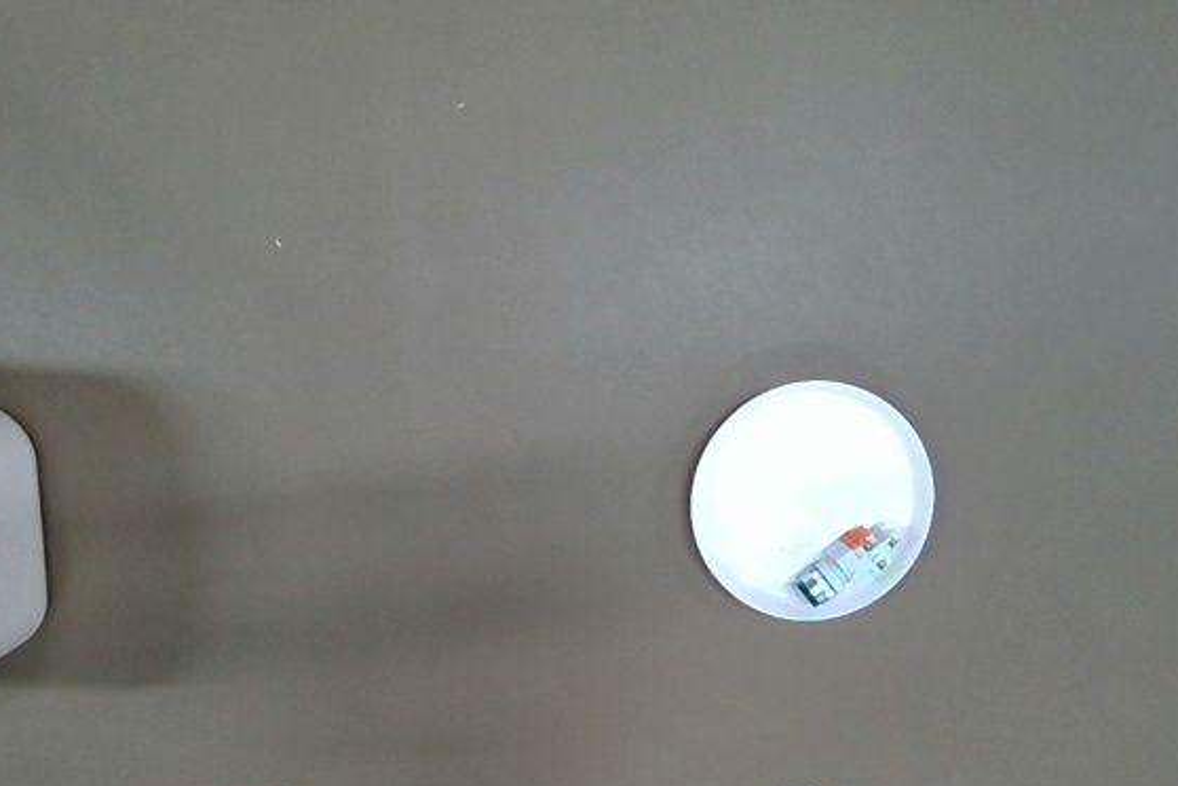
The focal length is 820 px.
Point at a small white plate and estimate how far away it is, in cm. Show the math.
Position in the image: (818, 459)
Edges: (691, 500), (934, 500)
Size in the image = 934 - 691 = 243 px
True size: about 18.5 cm
Depth = focal length * true size / size in the image = 820 * 18.5 / 243 = 62.4 cm
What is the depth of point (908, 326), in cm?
60.9
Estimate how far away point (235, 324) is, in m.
0.612
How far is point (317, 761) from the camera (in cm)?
67.7
